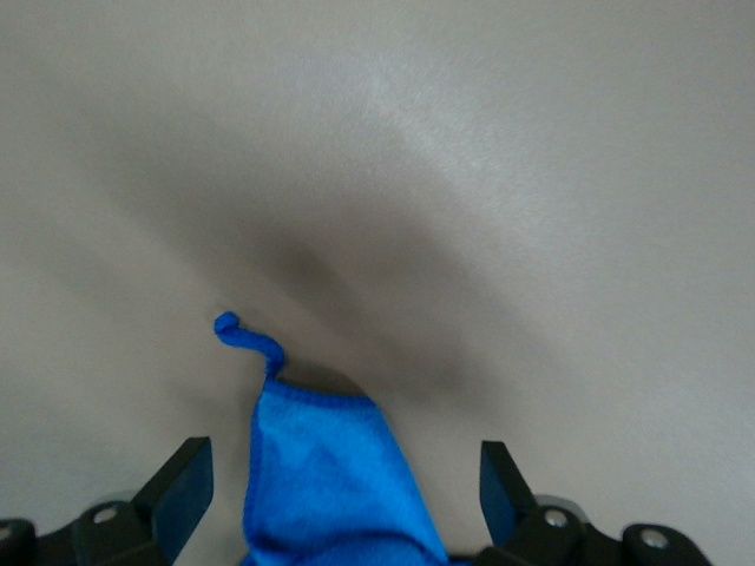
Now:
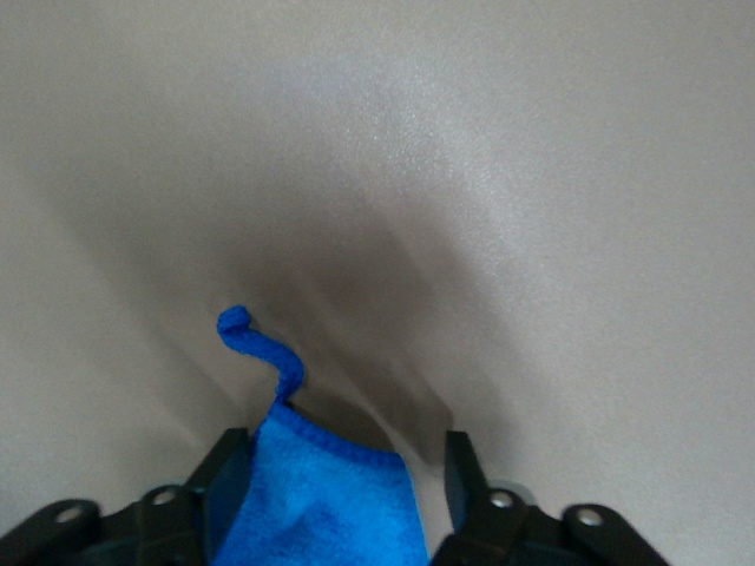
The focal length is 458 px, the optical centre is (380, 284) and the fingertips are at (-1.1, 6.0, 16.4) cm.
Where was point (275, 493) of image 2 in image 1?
[283, 445]
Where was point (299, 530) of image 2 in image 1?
[308, 468]
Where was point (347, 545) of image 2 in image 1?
[346, 472]
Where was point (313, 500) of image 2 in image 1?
[313, 444]
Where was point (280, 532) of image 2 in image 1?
[295, 472]
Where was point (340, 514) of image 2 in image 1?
[336, 451]
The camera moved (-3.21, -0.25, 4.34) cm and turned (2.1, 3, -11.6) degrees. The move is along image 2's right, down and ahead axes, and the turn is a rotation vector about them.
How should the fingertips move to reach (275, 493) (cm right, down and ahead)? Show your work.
Match in image 1: (283, 445)
Lens distortion: small
Corrected for the turn = (283, 445) rotated by (-2.1, -3, 11.6) degrees = (223, 440)
Parallax in y = 440 − 493 = -53 px
Pixels from centre = 440 − 284 = 156 px
Depth = (focal length × move down − pixels from centre × move ahead) / parallax = (458 × (-0.25) − 156 × 4.34) / (-53) = (-114.5 − 677.04) / (-53) = -791.54 / (-53) = 14.9 cm
Right of the camera = (x − centre x) × depth / focal length = (275 − 380) × 14.9 / 458 = -3.4 cm
Down from the camera = (y − centre y) × depth / focal length = (493 − 284) × 14.9 / 458 = 6.8 cm
Offset = (right, down, depth) − fingertips = (-3.4, 6.8, 14.9) − (-1.1, 6.0, 16.4) = (-2.3, 0.8, -1.5) cm
Would the fingertips close on that exact spot? maybe
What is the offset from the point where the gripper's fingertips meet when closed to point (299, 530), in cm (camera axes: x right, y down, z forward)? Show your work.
Match in image 1: (308, 468)
Lens distortion: small
Corrected for the turn = (308, 468) rotated by (-2.1, -3, 11.6) degrees = (244, 469)
Parallax in y = 469 − 530 = -61 px
Pixels from centre = 469 − 284 = 185 px
Depth = (focal length × move down − pixels from centre × move ahead) / parallax = (458 × (-0.25) − 185 × 4.34) / (-61) = (-114.5 − 802.9) / (-61) = -917.4 / (-61) = 15.0 cm
Right of the camera = (x − centre x) × depth / focal length = (299 − 380) × 15.0 / 458 = -2.7 cm
Down from the camera = (y − centre y) × depth / focal length = (530 − 284) × 15.0 / 458 = 8.1 cm
Offset = (right, down, depth) − fingertips = (-2.7, 8.1, 15.0) − (-1.1, 6.0, 16.4) = (-1.6, 2.1, -1.4) cm
Would the fingertips close on that exact spot? no
